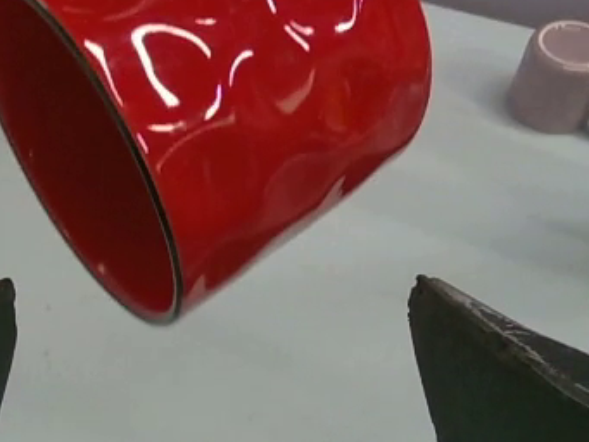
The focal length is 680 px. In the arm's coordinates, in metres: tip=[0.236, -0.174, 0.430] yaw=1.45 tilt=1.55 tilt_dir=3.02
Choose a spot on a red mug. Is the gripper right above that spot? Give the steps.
Red mug: at (201, 83)
Where the gripper would land: (211, 294)
Error right in the image ~ 0.003 m
Error up in the image ~ 0.024 m
Image right, in the arm's axes = (cos(yaw), sin(yaw)) = (cos(1.45), sin(1.45)) = (0.121, 0.993)
Image up, in the arm's axes = (-sin(yaw), cos(yaw)) = (-0.993, 0.121)
Move = error right * image right + error up * image up = 0.003 * (0.121, 0.993) + 0.024 * (-0.993, 0.121) = (-0.023, 0.006) m
Target = tip + move = (0.236, -0.174) + (-0.023, 0.006) = (0.213, -0.168) m
Length of the move = sqrt((-0.023)**2 + 0.006**2) = 0.024 m
Lined up (within 0.02 m)? 0.024 >= 0.02, so no
